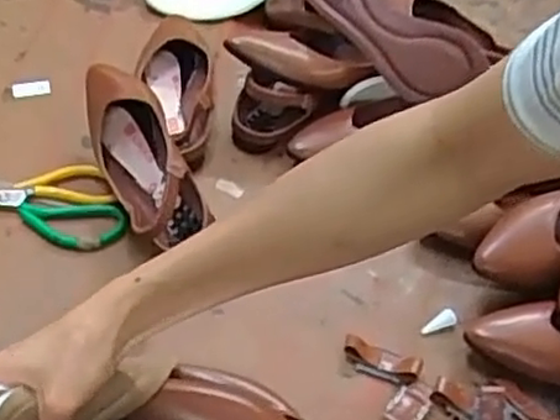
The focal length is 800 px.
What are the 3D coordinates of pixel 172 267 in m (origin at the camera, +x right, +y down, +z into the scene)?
(-0.064, 0.034, 0.466)

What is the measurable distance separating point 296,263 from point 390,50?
0.383 meters

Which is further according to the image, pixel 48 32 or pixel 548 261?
pixel 48 32

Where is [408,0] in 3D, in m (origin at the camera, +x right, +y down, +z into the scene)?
(0.149, -0.249, 1.021)

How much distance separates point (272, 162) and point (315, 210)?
0.370 m

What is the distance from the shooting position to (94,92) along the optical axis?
2.634 feet

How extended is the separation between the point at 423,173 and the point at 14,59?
0.619 meters

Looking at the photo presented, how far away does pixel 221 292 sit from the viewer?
1.564ft

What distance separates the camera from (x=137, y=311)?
0.464 metres

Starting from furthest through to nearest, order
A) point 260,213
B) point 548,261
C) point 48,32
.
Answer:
point 48,32 → point 548,261 → point 260,213

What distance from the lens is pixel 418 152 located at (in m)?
0.453

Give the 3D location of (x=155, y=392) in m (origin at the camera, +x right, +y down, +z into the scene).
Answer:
(-0.083, 0.121, 0.519)

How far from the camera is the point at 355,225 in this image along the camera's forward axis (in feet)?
1.537

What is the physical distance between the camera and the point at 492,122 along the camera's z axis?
1.445 ft

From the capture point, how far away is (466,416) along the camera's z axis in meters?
0.656

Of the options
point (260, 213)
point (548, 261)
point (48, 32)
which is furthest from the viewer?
point (48, 32)

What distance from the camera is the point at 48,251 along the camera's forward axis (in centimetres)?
73.1

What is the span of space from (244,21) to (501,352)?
50.3 cm

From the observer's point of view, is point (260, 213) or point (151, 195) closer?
point (260, 213)

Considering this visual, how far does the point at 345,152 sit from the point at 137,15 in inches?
24.18

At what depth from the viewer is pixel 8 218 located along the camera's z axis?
75.0 centimetres

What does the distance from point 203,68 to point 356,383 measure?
41.5cm

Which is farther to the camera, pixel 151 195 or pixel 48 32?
pixel 48 32
